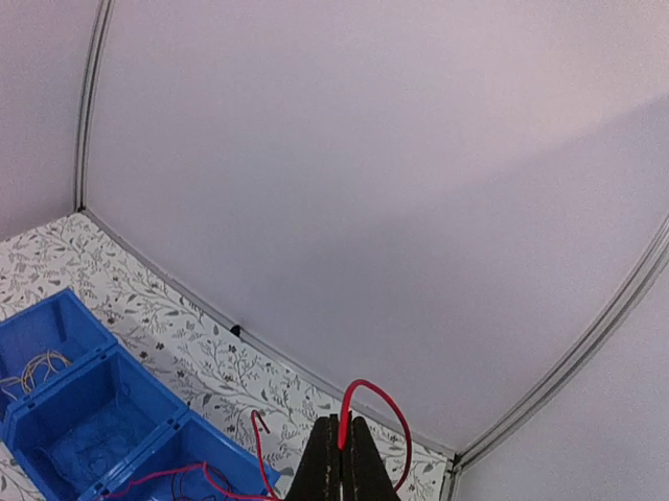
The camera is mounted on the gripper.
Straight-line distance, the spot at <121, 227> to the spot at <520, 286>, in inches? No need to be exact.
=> 35 in
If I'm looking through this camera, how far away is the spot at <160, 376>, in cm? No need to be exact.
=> 56 cm
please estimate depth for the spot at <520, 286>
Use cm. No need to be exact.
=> 50 cm
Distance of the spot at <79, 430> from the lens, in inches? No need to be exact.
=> 16 in
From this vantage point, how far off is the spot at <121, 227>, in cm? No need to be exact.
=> 80 cm
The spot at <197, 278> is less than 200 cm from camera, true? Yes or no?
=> yes
